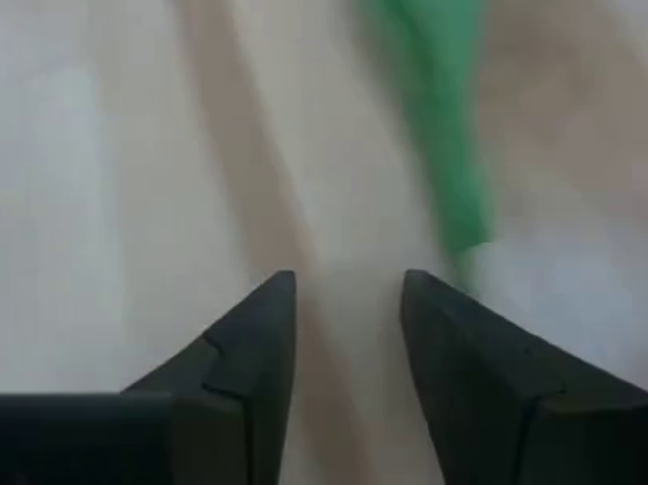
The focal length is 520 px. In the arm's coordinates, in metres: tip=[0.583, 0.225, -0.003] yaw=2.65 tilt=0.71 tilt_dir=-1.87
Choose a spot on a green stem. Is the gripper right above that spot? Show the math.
Green stem: pixel (438, 101)
Where the gripper would land: (353, 291)
Offset right in the image ~ 0.022 m
Offset up in the image ~ 0.044 m
Image right, in the arm's axes = (cos(yaw), sin(yaw)) = (cos(2.65), sin(2.65)) = (-0.882, 0.472)
Image up, in the arm's axes = (-sin(yaw), cos(yaw)) = (-0.472, -0.882)
Move = offset right * image right + offset up * image up = 0.022 * (-0.882, 0.472) + 0.044 * (-0.472, -0.882) = (-0.040, -0.028) m
Goal = tip + move = (0.583, 0.225) + (-0.040, -0.028) = (0.543, 0.197) m
Distance to move = sqrt((-0.040)**2 + (-0.028)**2) = 0.049 m
Lined up (within 0.02 m)? 0.049 >= 0.02, so no
